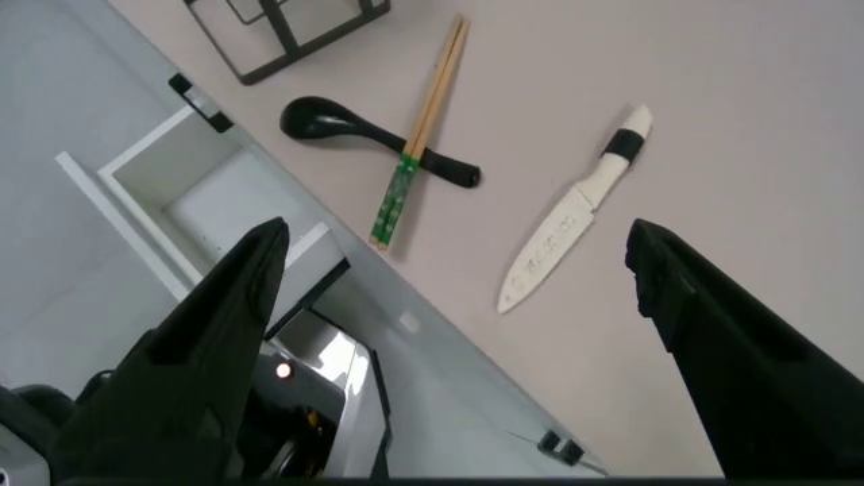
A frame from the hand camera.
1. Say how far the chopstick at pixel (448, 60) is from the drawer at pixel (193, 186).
620 millimetres
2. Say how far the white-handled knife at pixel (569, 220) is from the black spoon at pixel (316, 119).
201 millimetres
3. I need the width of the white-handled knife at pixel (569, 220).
26 millimetres
